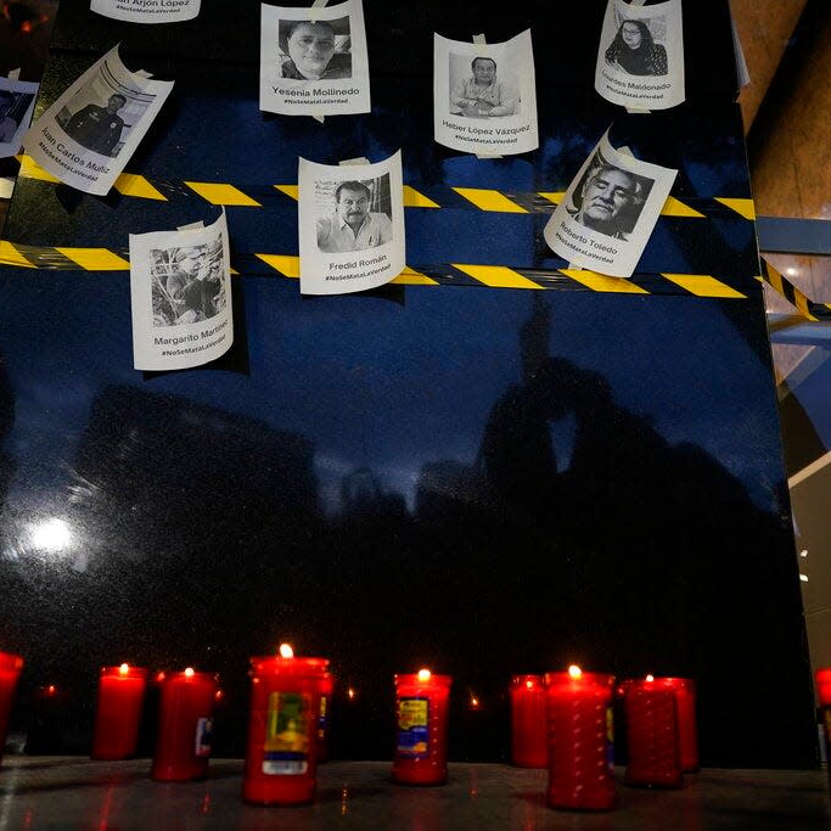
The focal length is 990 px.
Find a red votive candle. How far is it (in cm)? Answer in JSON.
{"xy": [284, 729], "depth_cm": 117.5}
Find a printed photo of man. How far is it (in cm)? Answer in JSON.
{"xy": [353, 222], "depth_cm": 183.2}
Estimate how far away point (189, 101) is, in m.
1.936
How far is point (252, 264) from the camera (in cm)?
182.6
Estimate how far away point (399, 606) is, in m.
1.649
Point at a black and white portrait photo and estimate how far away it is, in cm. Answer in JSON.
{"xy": [180, 296], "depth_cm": 177.6}
